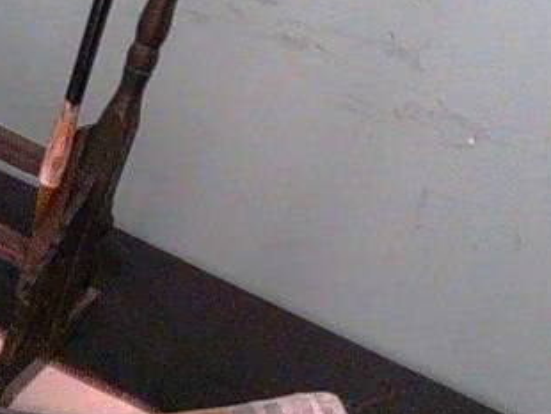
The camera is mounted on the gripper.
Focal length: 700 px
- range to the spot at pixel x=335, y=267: 0.461 m.
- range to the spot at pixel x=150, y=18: 0.265 m.
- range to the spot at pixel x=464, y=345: 0.460 m.
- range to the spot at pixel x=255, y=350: 0.415 m.
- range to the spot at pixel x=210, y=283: 0.461 m.
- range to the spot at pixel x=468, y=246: 0.439 m.
